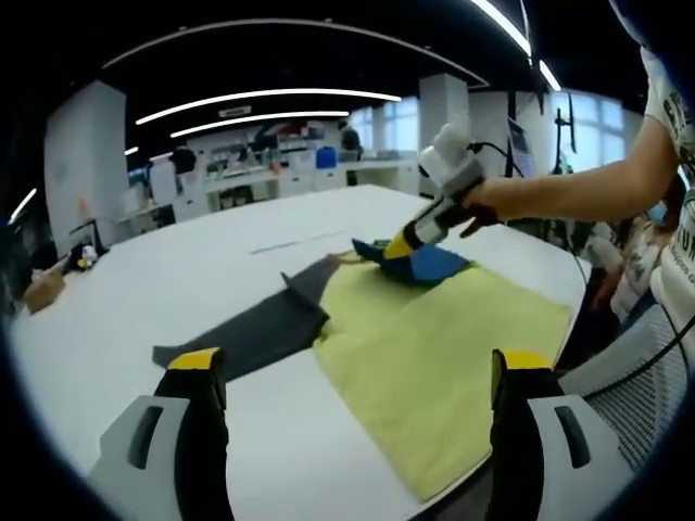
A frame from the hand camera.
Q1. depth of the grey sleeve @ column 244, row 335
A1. 11.0 inches or so.

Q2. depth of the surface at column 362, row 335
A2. 11.6 inches or so.

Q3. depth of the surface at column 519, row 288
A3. 13.9 inches or so.

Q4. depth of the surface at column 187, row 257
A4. 20.1 inches or so.

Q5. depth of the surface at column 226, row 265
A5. 18.4 inches or so.

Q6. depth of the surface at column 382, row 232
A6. 24.0 inches or so.

